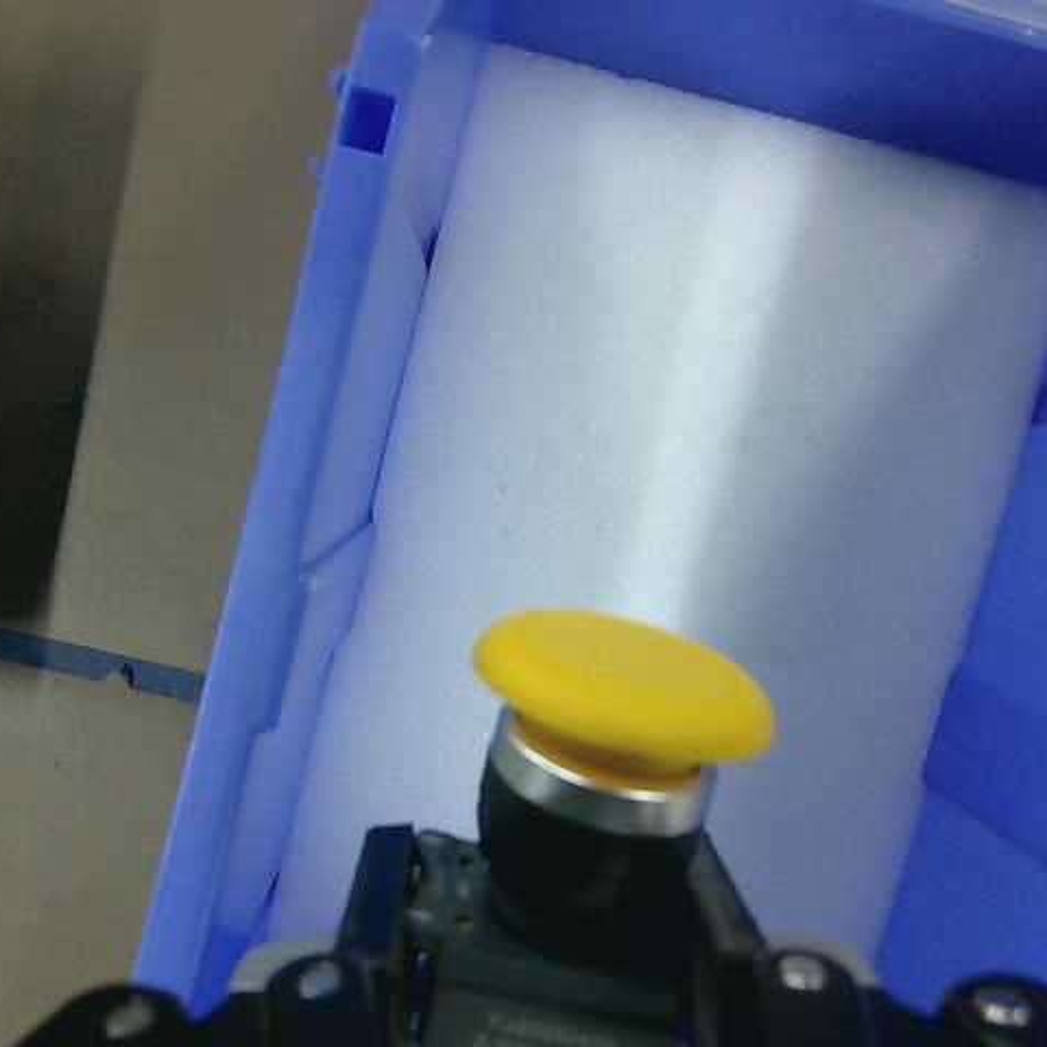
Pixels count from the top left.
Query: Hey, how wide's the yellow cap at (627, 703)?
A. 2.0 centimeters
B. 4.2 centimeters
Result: B
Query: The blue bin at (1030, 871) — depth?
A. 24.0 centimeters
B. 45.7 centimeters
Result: A
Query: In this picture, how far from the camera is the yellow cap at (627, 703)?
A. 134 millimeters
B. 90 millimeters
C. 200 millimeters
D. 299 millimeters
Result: A
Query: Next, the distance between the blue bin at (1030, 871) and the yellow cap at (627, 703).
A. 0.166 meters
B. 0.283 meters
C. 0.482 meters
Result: A
